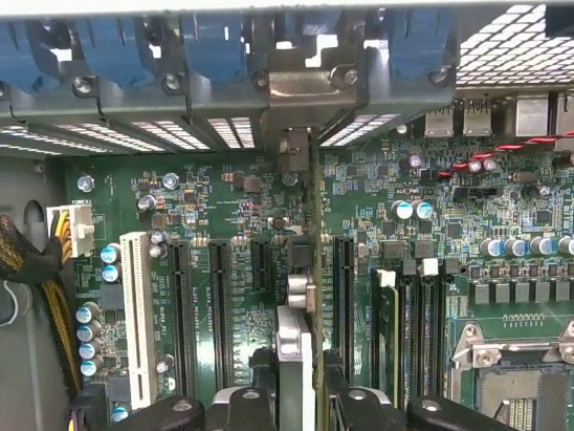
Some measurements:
Question: how far the spot at (350, 195) from the gpu seen at (297, 287)
(in cm)
Answer: 7.1 cm

Question: the spot at (350, 195) or the gpu seen at (297, 287) nearer to camera
Answer: the gpu seen at (297, 287)

Question: Which lies at a shorter distance from the camera: the spot at (134, 378) or the spot at (299, 41)?
Answer: the spot at (299, 41)

Question: Looking at this photo, what's the depth of the spot at (248, 239), in cm?
Answer: 20.8 cm

Question: Give the depth of the spot at (441, 17) relative to the camera. (in cm)
Answer: 8.0 cm

